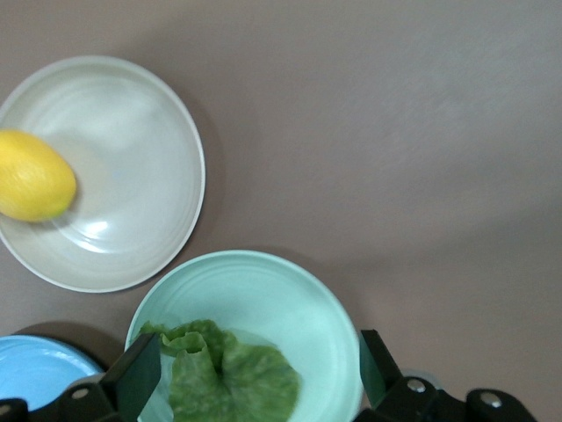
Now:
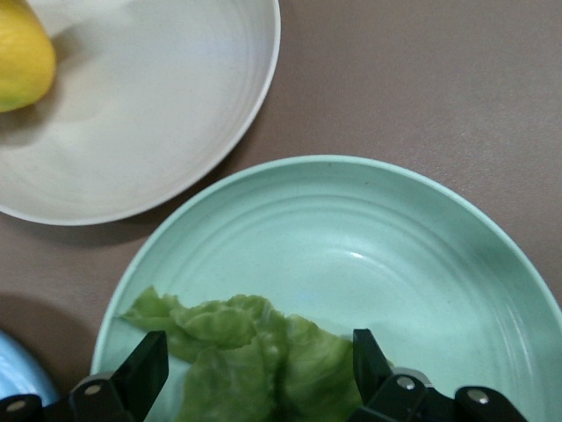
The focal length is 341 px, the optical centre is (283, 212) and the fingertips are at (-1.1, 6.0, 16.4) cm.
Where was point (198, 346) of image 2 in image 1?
[176, 350]
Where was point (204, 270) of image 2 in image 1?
[177, 306]
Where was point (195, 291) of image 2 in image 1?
[173, 318]
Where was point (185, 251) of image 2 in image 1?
[165, 298]
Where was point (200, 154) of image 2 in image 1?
[168, 236]
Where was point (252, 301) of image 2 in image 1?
[204, 323]
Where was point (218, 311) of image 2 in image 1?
[184, 336]
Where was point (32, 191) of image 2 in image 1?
[70, 266]
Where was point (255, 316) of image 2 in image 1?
[206, 330]
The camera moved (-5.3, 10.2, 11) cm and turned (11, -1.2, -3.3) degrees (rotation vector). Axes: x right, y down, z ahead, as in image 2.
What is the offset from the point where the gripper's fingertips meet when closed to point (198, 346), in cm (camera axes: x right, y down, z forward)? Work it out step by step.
Same point in image 1: (176, 350)
Lens distortion: small
Without the rotation = (176, 350) rotated by (-11, 1.2, 3.3) degrees = (163, 425)
Shift in y = 425 - 346 = 79 px
Pixels from centre = 425 - 212 = 213 px
Depth = (focal length * move down - pixels from centre * move ahead) / shift = (341 * 10.2 - 213 * 11) / 79 = (3478.2 - 2343) / 79 = 1135.2 / 79 = 14.4 cm
Right of the camera = (x - centre x) * depth / focal length = (198 - 283) * 14.4 / 341 = -3.6 cm
Down from the camera = (y - centre y) * depth / focal length = (346 - 212) * 14.4 / 341 = 5.7 cm
Offset = (right, down, depth) - fingertips = (-3.6, 5.7, 14.4) - (-1.1, 6.0, 16.4) = (-2.5, -0.3, -2.0) cm
Would the fingertips close on that exact spot? maybe
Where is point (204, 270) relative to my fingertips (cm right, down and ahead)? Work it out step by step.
Same point in image 1: (177, 306)
Lens distortion: small
Without the rotation = (177, 306) rotated by (-11, 1.2, 3.3) degrees = (170, 374)
Shift in y = 374 - 270 = 104 px
Pixels from centre = 374 - 212 = 162 px
Depth = (focal length * move down - pixels from centre * move ahead) / shift = (341 * 10.2 - 162 * 11) / 104 = (3478.2 - 1782) / 104 = 1696.2 / 104 = 16.3 cm
Right of the camera = (x - centre x) * depth / focal length = (204 - 283) * 16.3 / 341 = -3.8 cm
Down from the camera = (y - centre y) * depth / focal length = (270 - 212) * 16.3 / 341 = 2.8 cm
Offset = (right, down, depth) - fingertips = (-3.8, 2.8, 16.3) - (-1.1, 6.0, 16.4) = (-2.7, -3.2, -0.1) cm
Would the fingertips close on that exact spot? no
